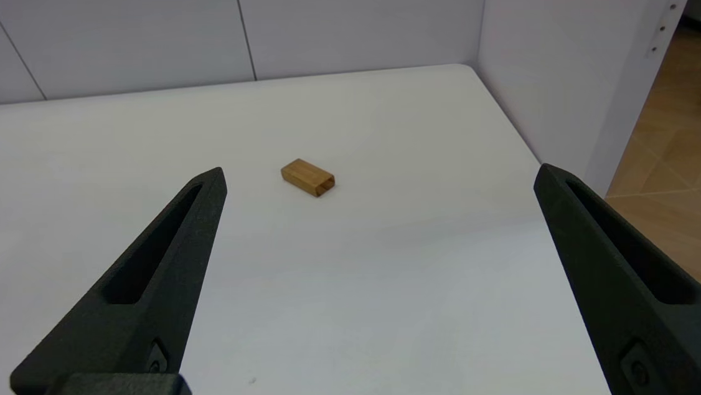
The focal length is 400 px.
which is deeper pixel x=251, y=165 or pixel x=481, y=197 Pixel x=251, y=165 is the more distant one.
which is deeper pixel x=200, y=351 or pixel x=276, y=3 Pixel x=276, y=3 is the more distant one.
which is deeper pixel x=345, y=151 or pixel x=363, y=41 Pixel x=363, y=41 is the more distant one.
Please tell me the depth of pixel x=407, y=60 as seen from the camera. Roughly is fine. It's 66 cm away.
